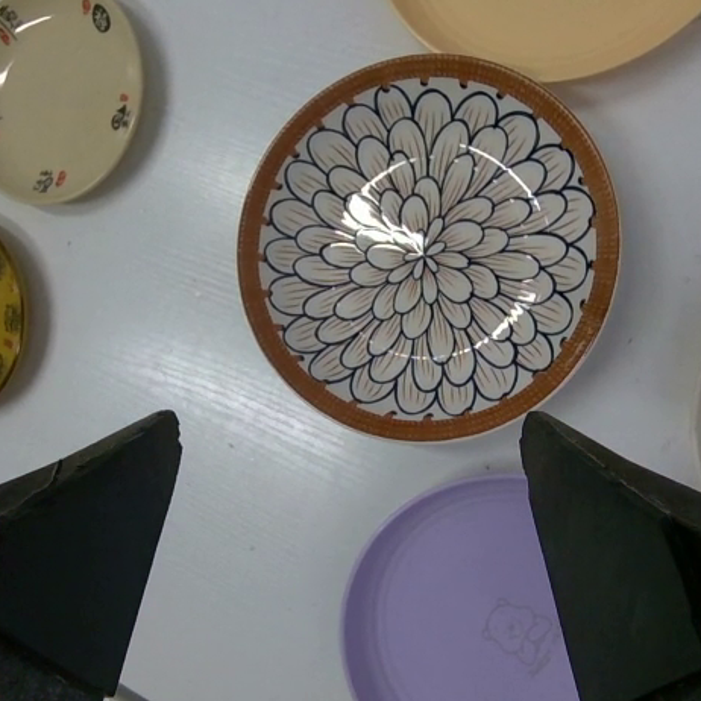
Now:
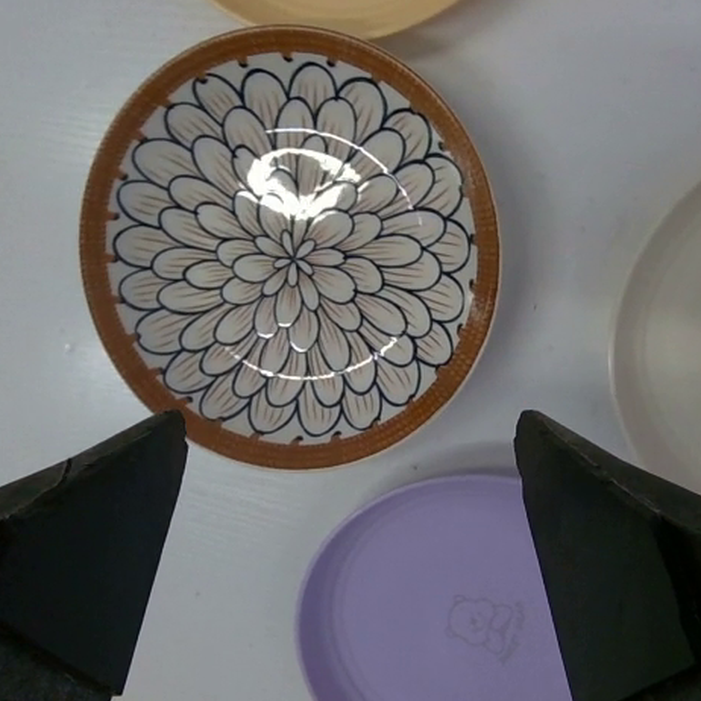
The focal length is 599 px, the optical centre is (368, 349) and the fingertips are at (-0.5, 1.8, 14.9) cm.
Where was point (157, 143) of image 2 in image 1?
[331, 133]
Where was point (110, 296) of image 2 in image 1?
[256, 253]
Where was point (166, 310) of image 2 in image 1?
[298, 277]
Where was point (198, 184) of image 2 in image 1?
[353, 176]
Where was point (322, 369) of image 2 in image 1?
[425, 357]
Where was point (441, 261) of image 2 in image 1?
[556, 281]
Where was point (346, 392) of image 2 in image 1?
[443, 381]
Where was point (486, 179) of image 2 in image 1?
[617, 213]
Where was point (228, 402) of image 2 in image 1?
[334, 369]
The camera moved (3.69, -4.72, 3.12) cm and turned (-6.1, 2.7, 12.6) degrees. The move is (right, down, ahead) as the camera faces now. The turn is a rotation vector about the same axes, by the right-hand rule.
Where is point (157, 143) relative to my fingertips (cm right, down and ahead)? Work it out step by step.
Match in image 1: (331, 133)
Lens distortion: small
Corrected for the turn = (331, 133) rotated by (6.1, -2.7, -12.6) degrees = (245, 74)
Parallax in x = 245 - 157 = 88 px
Pixels from centre = 245 - 368 = -123 px
Depth = (focal length * move right - pixels from centre * move ahead) / parallax = (599 * 3.69 - (-123) * 3.12) / 88 = (2210.31 - (-383.76)) / 88 = 2594.07 / 88 = 29.5 cm
Right of the camera: about -10.5 cm
Down from the camera: about -10.2 cm
From the fingertips = (right, down, depth) - fingertips = (-10.5, -10.2, 29.5) - (-0.5, 1.8, 14.9) = (-10.0, -12.0, 14.6) cm
If I closed now, would that point be between the fingertips? no
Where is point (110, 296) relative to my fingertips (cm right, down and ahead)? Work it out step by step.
Match in image 1: (256, 253)
Lens distortion: small
Corrected for the turn = (256, 253) rotated by (6.1, -2.7, -12.6) degrees = (198, 216)
Parallax in x = 198 - 110 = 88 px
Pixels from centre = 198 - 368 = -170 px
Depth = (focal length * move right - pixels from centre * move ahead) / parallax = (599 * 3.69 - (-170) * 3.12) / 88 = (2210.31 - (-530.4)) / 88 = 2740.71 / 88 = 31.1 cm
Right of the camera = (x - centre x) * depth / focal length = (110 - 368) * 31.1 / 599 = -13.4 cm
Down from the camera = (y - centre y) * depth / focal length = (296 - 349) * 31.1 / 599 = -2.8 cm
From the fingertips = (right, down, depth) - fingertips = (-13.4, -2.8, 31.1) - (-0.5, 1.8, 14.9) = (-12.9, -4.6, 16.2) cm
If I closed now, would that point be between the fingertips? no
